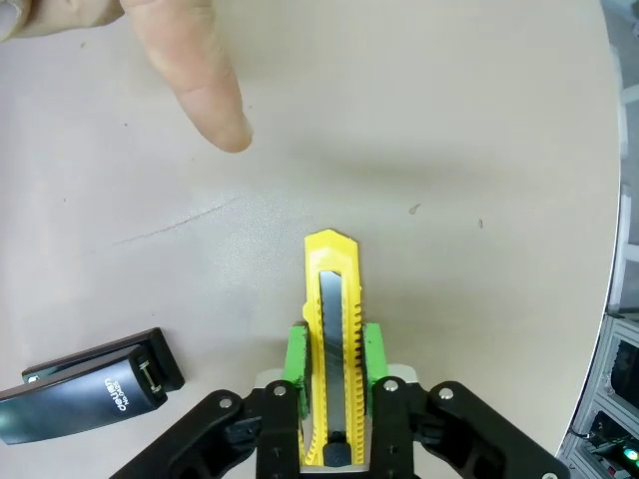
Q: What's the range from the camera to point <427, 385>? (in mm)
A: roughly 167 millimetres
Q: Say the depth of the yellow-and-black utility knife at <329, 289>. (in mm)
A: roughly 154 millimetres
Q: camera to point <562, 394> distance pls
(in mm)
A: roughly 170 millimetres
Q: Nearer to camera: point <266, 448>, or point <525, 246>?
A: point <266, 448>
